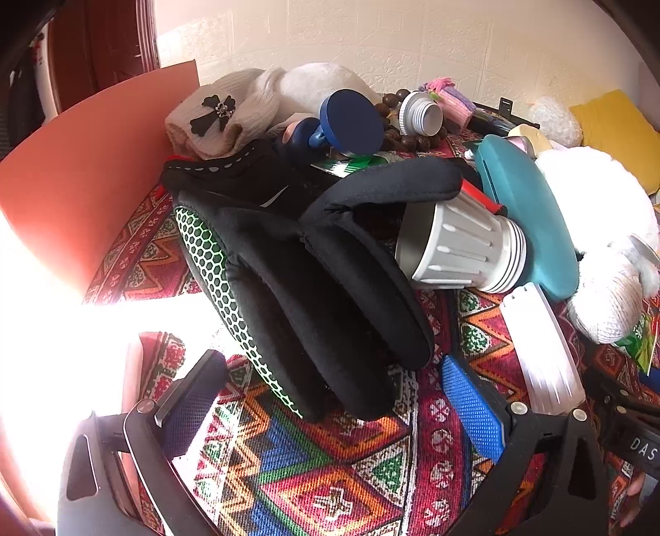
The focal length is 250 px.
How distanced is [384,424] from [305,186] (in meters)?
0.165

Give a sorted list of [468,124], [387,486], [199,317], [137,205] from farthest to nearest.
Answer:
[468,124] > [137,205] > [199,317] > [387,486]

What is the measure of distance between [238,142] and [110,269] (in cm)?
16.9

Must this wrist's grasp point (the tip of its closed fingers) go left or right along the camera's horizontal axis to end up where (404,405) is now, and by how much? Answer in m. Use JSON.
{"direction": "right", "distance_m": 0.036}

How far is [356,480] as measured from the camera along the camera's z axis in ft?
0.284

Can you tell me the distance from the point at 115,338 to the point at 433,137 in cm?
39.4

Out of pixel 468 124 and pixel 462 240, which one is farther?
pixel 468 124

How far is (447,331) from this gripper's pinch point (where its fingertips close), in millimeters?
67

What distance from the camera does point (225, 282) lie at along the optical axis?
9.8cm

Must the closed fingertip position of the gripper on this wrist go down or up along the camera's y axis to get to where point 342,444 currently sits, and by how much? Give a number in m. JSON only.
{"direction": "down", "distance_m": 0.039}

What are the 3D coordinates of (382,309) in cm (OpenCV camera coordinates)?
(2.2, 1.3, 10.7)

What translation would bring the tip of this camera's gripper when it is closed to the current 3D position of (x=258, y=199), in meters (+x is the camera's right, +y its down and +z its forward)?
(-0.050, -0.091, 0.037)

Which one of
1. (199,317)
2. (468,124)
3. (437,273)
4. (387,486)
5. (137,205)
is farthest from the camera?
(468,124)

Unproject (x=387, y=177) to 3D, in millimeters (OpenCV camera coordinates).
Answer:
(25, -46, 106)

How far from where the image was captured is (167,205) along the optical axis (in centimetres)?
20.9

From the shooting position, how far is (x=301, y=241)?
112mm

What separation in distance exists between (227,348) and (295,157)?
0.519 ft

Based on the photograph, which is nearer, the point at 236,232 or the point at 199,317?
the point at 236,232

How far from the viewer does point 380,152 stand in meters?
0.190

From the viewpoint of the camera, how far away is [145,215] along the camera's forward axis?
0.203m

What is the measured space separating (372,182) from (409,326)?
2.64 inches

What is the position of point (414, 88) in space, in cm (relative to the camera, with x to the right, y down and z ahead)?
(23.4, -53.7, 53.6)

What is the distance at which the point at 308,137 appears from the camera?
0.608ft

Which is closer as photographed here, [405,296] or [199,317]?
[405,296]

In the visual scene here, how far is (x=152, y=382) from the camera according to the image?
0.113 m

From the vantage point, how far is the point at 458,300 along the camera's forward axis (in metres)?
0.143

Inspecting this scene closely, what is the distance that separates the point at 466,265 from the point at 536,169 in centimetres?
18.2
